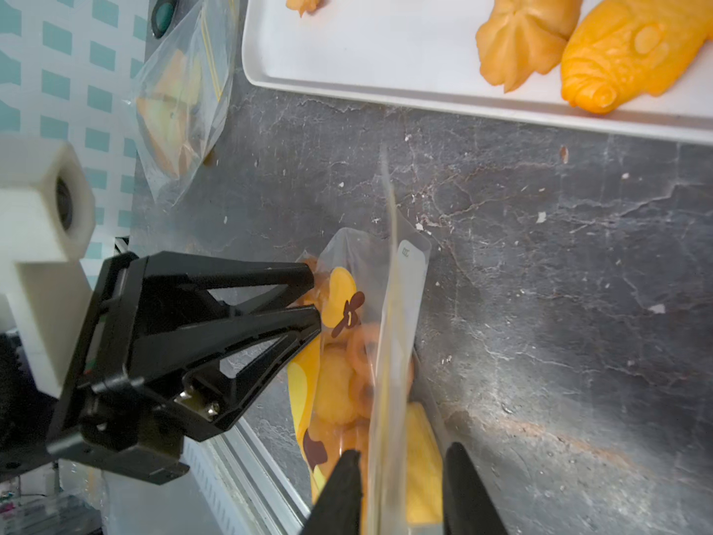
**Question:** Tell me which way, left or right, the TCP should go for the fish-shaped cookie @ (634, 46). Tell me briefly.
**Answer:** My answer: right.

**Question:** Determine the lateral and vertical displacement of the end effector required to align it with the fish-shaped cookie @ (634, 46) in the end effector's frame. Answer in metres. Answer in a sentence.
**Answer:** It's 0.078 meters right and 0.105 meters up.

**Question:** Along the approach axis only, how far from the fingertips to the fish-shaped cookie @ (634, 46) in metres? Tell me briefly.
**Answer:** Approximately 0.070 meters.

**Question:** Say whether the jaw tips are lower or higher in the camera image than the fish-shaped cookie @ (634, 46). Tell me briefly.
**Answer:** The jaw tips are lower in the camera image.

